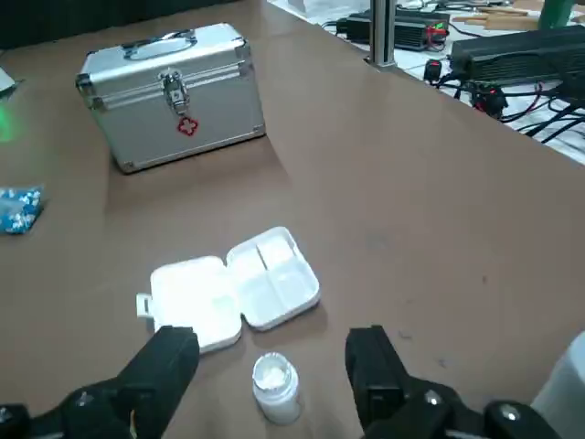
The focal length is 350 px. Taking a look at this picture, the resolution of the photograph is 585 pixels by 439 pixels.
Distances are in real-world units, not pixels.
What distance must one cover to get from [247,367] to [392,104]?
0.530m

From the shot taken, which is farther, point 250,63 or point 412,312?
point 250,63

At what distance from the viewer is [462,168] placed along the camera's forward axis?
18.76 inches

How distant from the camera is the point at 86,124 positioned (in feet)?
2.513

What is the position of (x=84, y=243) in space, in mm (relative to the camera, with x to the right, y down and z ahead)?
(-277, 27, 461)

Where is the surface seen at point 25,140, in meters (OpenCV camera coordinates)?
(-0.574, -0.176, 0.744)

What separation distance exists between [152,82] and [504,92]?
1.957 ft

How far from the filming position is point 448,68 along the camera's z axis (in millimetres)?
745

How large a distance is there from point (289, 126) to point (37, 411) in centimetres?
51.6

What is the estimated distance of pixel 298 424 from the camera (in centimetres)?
26.5

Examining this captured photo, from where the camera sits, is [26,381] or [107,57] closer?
[26,381]

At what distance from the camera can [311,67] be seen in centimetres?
85.4

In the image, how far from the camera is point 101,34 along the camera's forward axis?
58.86 inches

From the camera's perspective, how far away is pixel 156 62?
0.494 m

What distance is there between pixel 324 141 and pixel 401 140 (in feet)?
0.403

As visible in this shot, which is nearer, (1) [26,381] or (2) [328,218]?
(1) [26,381]

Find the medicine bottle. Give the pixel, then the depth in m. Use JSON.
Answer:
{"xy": [275, 389], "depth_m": 0.236}

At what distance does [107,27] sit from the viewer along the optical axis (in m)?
1.551
